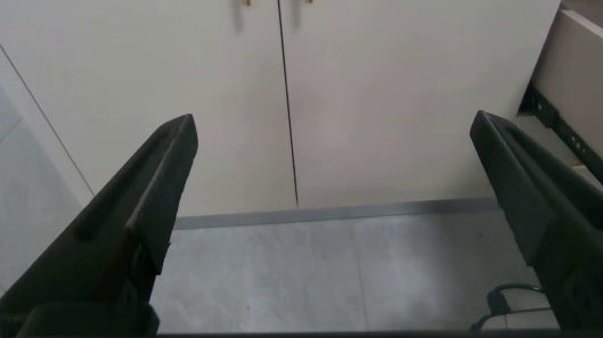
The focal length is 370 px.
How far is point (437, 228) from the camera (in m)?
0.886
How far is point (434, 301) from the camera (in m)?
0.756
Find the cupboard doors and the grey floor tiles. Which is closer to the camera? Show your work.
Cupboard doors: at (402, 68), depth: about 60.2 cm
Grey floor tiles: at (322, 273), depth: about 81.4 cm
Comparison: 60.2 < 81.4
Closer: cupboard doors
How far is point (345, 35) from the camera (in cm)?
56.0
